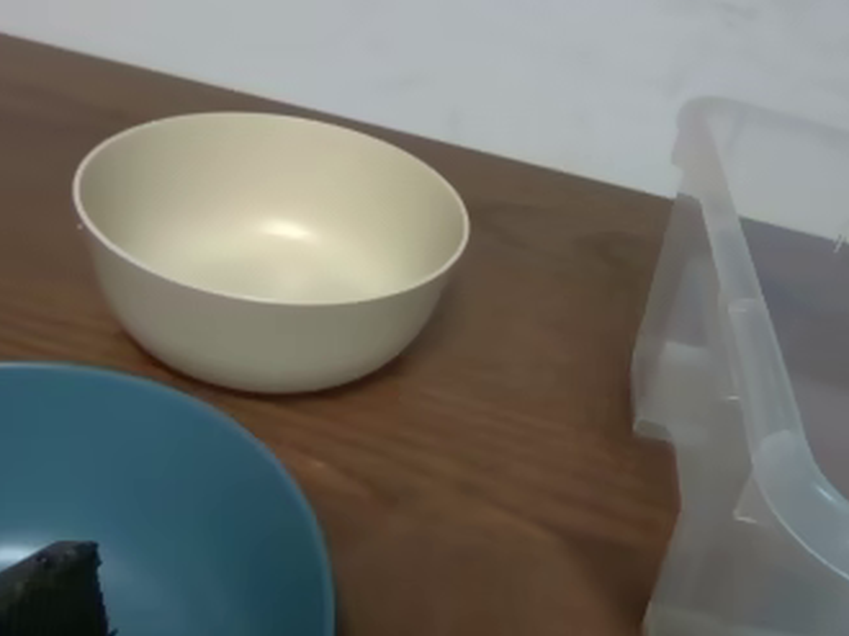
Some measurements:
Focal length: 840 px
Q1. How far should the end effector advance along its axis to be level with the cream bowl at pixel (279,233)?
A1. approximately 342 millimetres

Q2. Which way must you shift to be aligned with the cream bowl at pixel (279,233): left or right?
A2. left

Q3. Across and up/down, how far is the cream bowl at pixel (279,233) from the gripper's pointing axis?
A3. 112 millimetres to the left, 99 millimetres down

